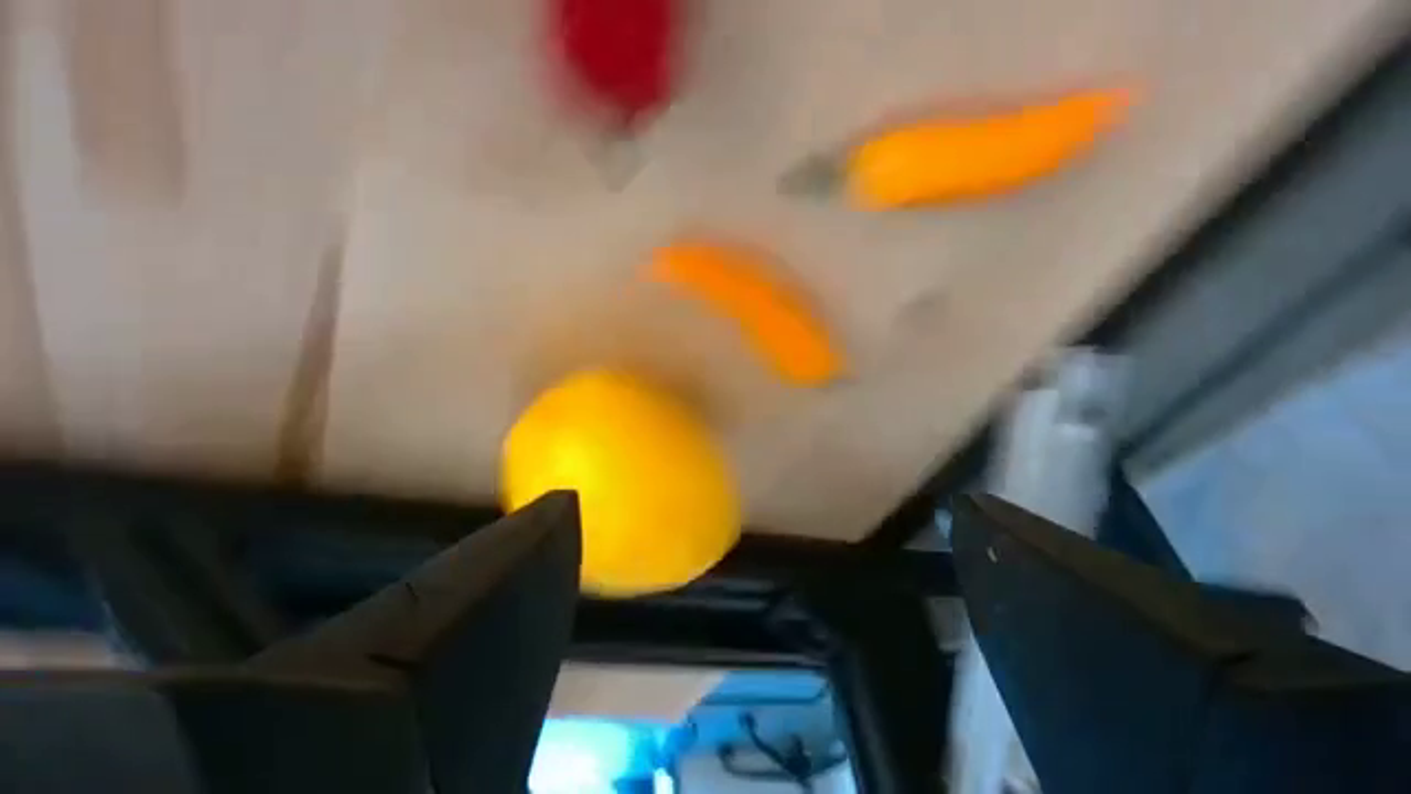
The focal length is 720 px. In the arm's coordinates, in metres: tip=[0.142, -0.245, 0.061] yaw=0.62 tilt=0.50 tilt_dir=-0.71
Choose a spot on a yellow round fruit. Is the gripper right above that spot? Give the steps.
Yellow round fruit: pixel (622, 479)
Spot straight below the gripper: (710, 229)
Error right in the image ≈ -0.026 m
Error up in the image ≈ -0.048 m
Image right, in the arm's axes = (cos(yaw), sin(yaw)) = (cos(0.62), sin(0.62)) = (0.814, 0.581)
Image up, in the arm's axes = (-sin(yaw), cos(yaw)) = (-0.581, 0.814)
Move = error right × image right + error up × image up = -0.026 × (0.814, 0.581) + (-0.048) × (-0.581, 0.814) = (0.007, -0.054) m
Goal = tip + move = (0.142, -0.245) + (0.007, -0.054) = (0.149, -0.299) m
Length of the move = √(0.007² + (-0.054)²) = 0.054 m
Lined up (within 0.02 m)? 0.054 ≥ 0.02, so no
